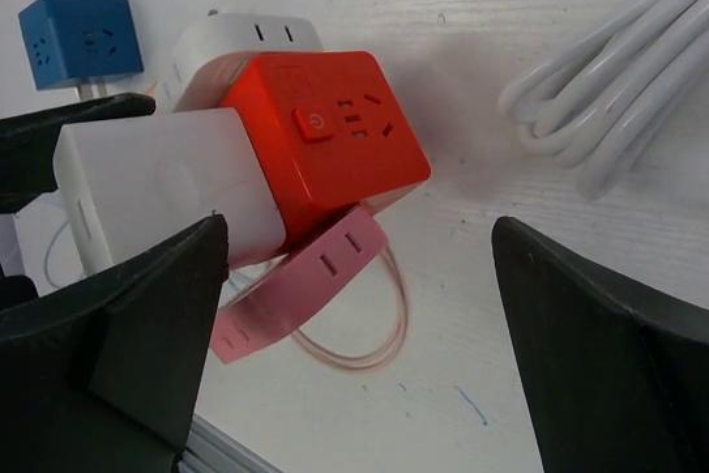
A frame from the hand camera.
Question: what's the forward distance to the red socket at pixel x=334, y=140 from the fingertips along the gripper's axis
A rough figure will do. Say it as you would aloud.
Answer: Four centimetres

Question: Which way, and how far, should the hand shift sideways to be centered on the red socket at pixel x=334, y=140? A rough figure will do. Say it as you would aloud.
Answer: One centimetre left

